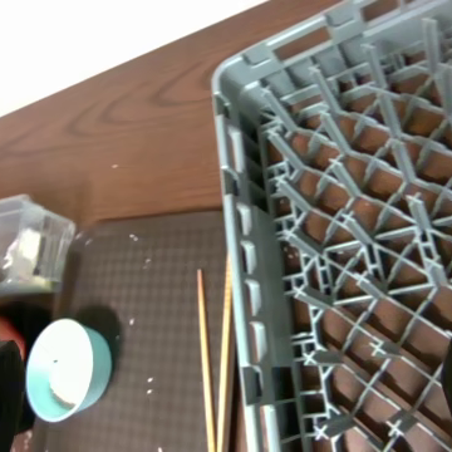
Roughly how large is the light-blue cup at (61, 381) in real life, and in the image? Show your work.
Physical size ≈ 12.7 cm
Edge pixels: (43, 419), (88, 329)
Apparent size = √((88 − 43)² + (419 − 329)²) = 101 px
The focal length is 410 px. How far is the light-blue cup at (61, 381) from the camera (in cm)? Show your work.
Depth = focal length × physical size ÷ apparent size = 410 × 12.7 ÷ 101 = 51.6 cm
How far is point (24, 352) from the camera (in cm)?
60.9
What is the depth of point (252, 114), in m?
0.499
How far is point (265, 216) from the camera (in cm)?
44.7
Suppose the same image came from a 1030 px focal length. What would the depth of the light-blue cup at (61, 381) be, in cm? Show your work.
Depth = focal length × physical size ÷ apparent size = 1030 × 12.7 ÷ 101 = 129.5 cm
